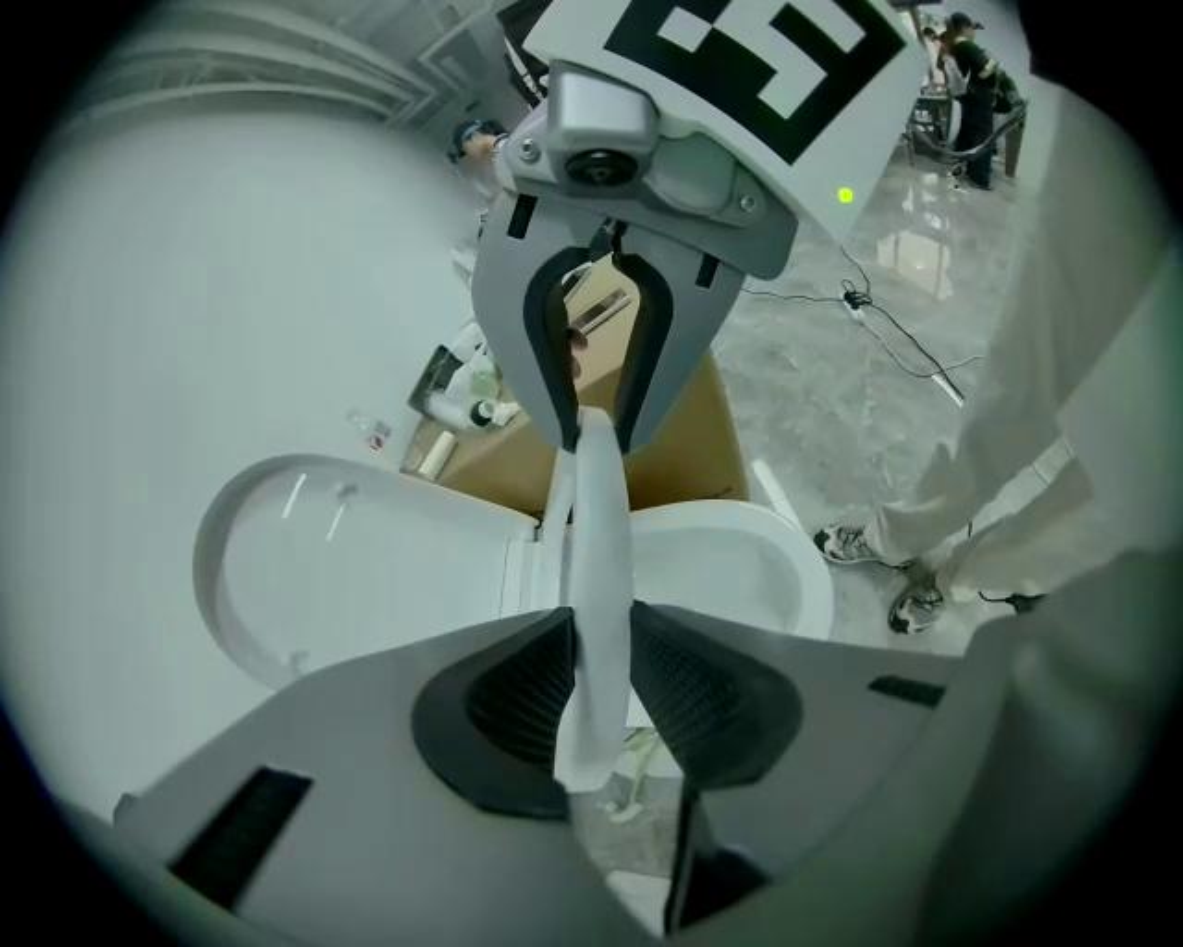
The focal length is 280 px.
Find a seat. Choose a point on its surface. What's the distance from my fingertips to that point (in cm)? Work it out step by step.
Where the fingertips would meet: at (613, 599), depth ≈ 11.0 cm
Seat: at (596, 537), depth ≈ 11.9 cm
Ahead = object depth − fingertip depth = 11.9 − 11.0 = 0.9 cm
Right of the fingertips ≈ -0.7 cm
Down from the fingertips ≈ -2.5 cm
Total distance = √(ahead² + right² + down²) = √(0.9² + (-0.7)² + (-2.5)²) = 2.7 cm
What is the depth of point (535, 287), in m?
0.089
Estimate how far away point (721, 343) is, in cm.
110.6
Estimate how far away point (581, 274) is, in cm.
70.0
